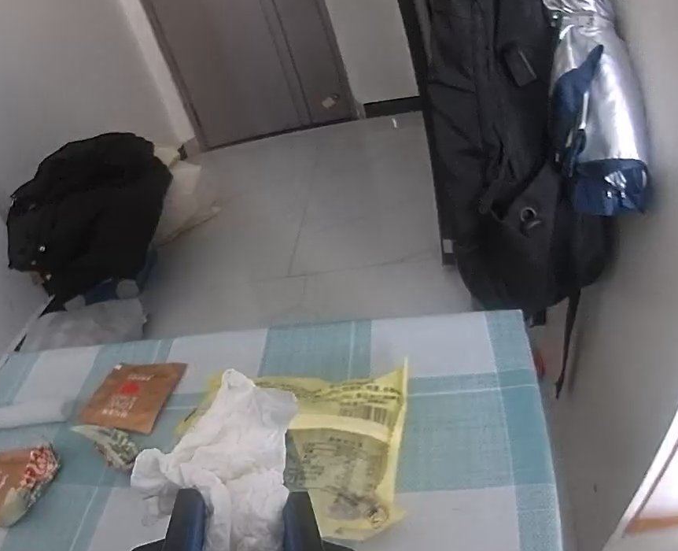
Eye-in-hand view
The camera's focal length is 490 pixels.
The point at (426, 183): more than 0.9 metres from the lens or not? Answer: yes
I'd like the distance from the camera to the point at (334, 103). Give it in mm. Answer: 2374 millimetres
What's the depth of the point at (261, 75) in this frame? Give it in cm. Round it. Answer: 230 centimetres
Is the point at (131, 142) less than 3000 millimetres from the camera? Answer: yes
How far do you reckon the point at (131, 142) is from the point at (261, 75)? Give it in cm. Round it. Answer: 126 centimetres
